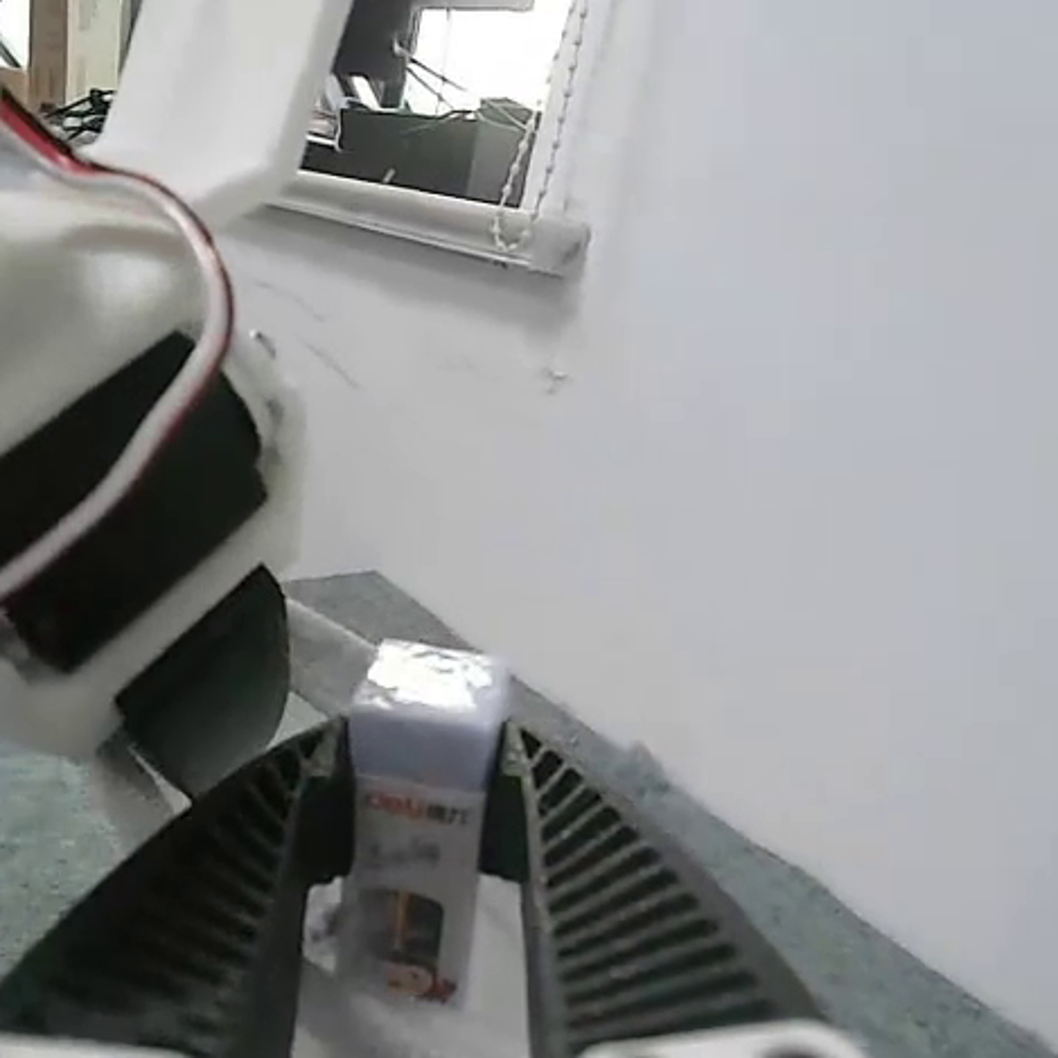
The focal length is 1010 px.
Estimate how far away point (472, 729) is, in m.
0.122
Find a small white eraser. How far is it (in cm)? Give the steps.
Location: (427, 711)
Endpoints: (356, 812), (478, 831)
Size in the image = √((478 − 356)² + (831 − 812)²) = 123 px
True size ≈ 1.5 cm
Distance from the camera = focal length × true size ÷ size in the image = 1010 × 1.5 ÷ 123 = 12.3 cm
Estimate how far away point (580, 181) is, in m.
0.559
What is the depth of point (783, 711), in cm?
48.0
